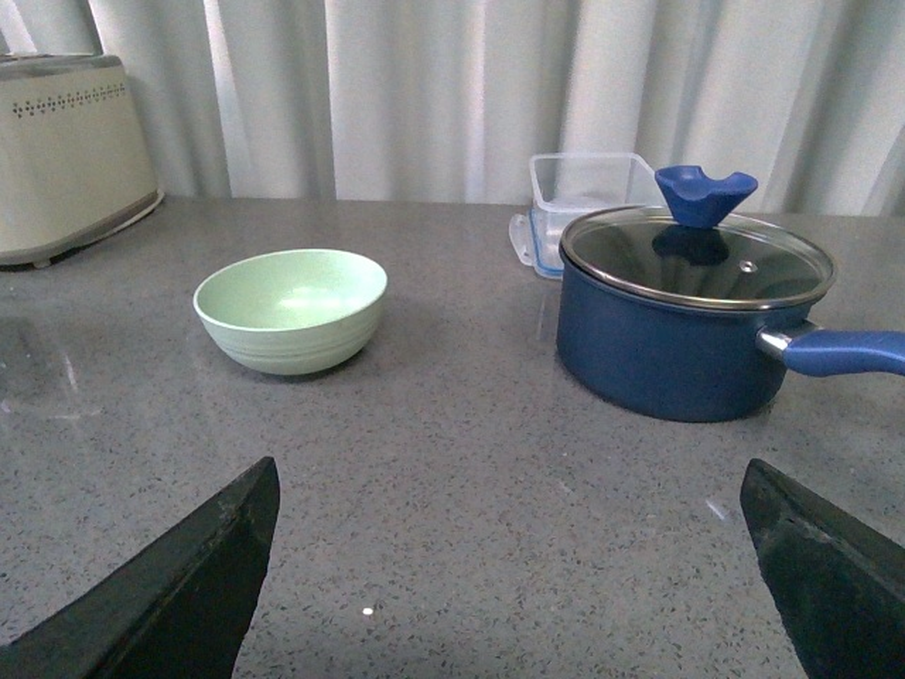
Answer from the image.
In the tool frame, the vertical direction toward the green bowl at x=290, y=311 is down.
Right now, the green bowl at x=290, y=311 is 38.1 cm from the gripper tips.
